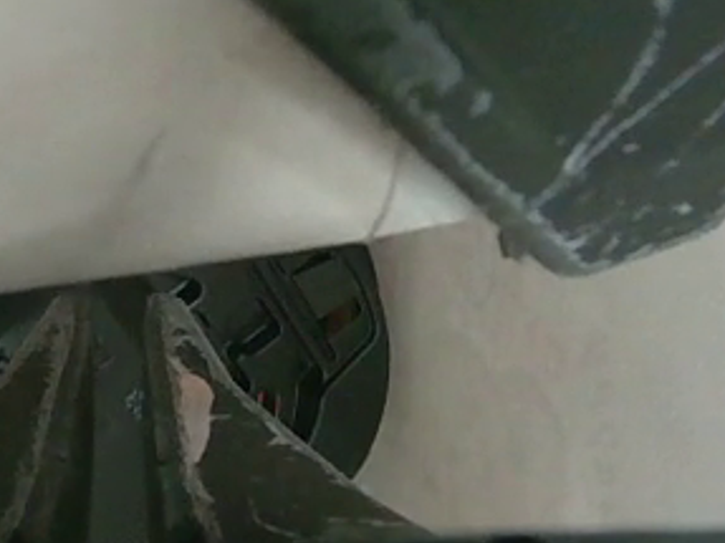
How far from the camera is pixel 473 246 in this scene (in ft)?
0.92

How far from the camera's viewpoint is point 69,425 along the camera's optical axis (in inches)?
3.80

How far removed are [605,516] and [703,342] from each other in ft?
0.16

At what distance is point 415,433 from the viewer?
294mm

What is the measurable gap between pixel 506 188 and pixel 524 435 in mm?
239

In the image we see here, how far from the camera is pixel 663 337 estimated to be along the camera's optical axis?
275 mm

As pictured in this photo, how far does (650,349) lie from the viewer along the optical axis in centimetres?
27.6

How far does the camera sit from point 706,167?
63mm

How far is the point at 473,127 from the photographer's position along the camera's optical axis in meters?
0.05

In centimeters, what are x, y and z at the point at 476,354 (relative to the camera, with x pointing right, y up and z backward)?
(2.6, -2.0, -28.7)

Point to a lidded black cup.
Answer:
[291, 332]

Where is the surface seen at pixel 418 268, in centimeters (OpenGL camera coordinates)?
(1.2, 0.1, -28.6)

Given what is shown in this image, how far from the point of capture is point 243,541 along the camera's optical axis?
0.07 metres
